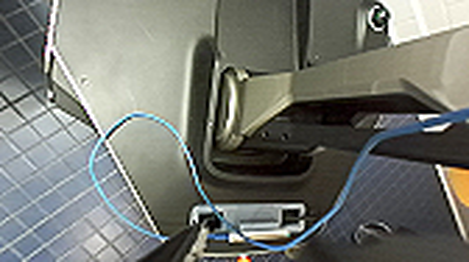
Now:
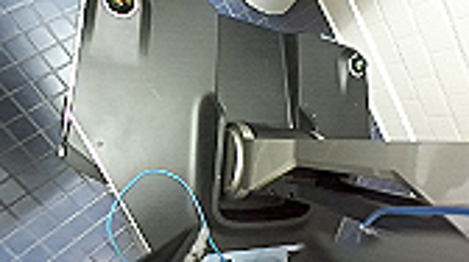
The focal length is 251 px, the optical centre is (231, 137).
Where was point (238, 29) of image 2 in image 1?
out of view
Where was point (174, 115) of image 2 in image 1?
[167, 57]
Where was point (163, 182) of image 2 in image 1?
[151, 127]
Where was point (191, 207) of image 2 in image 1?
[180, 155]
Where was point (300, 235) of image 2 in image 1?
[297, 194]
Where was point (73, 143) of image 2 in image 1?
[57, 79]
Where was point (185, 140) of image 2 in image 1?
[178, 85]
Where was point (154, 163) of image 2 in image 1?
[143, 107]
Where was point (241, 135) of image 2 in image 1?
[236, 78]
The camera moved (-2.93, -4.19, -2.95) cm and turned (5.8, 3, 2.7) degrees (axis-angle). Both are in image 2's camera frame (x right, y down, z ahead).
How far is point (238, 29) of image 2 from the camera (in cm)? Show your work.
In image 1: out of view, so can't triangulate
Depth by eye ≈ 53.1 cm
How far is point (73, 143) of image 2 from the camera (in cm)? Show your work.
In image 1: (57, 79)
Lens distortion: small
With the camera's turn undone = (57, 79) rotated by (-5.8, -3, -2.7) degrees = (38, 112)
Disparity in x = 38 - 73 = -35 px
Pixels from centre = 38 - 231 = -193 px
Depth = (focal length · move right - pixels from centre · move ahead) / disparity = (251 · (-2.93) - (-193) · (-2.95)) / (-35) = (-735.43 - 569.35) / (-35) = -1304.78 / (-35) = 37.3 cm
